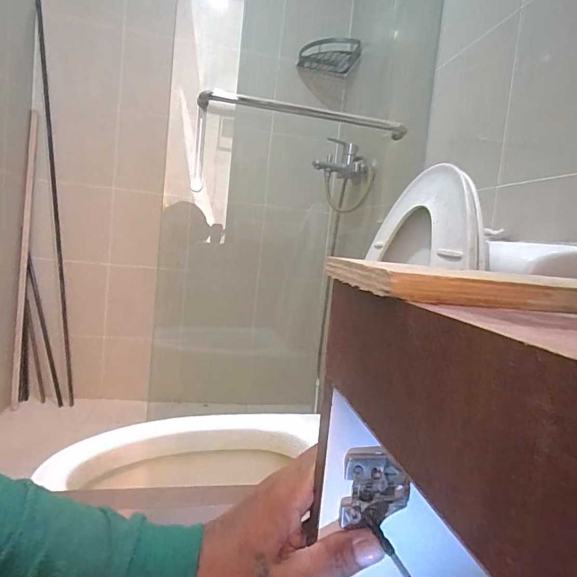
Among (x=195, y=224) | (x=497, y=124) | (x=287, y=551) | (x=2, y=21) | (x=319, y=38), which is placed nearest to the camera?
(x=287, y=551)

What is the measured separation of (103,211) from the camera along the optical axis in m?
1.637

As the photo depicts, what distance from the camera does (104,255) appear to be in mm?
1651

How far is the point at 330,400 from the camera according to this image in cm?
28.3

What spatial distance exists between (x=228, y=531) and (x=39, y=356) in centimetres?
168.4

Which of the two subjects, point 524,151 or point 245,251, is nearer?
point 524,151

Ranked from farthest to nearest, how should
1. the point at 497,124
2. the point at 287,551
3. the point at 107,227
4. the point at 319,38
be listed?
the point at 107,227, the point at 319,38, the point at 497,124, the point at 287,551

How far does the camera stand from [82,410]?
1694 millimetres

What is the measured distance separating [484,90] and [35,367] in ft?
5.940

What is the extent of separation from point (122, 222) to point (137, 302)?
1.067ft

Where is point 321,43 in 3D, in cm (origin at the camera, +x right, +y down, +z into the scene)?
(12.0, -89.4, 148.0)

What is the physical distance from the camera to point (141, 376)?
1729mm

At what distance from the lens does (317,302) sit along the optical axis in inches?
71.72

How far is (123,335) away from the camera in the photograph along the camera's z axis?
171.3 centimetres

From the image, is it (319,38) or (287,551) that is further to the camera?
(319,38)

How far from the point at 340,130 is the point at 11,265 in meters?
1.303

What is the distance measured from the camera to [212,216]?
5.947 ft

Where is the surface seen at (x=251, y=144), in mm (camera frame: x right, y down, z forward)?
(-136, -524, 1487)

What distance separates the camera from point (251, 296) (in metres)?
2.006

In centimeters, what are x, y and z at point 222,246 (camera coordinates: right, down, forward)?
(-31.0, -19.6, 192.2)

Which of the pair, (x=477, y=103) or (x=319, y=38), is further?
(x=319, y=38)

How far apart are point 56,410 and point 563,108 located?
1.913m

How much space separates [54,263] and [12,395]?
1.746 feet
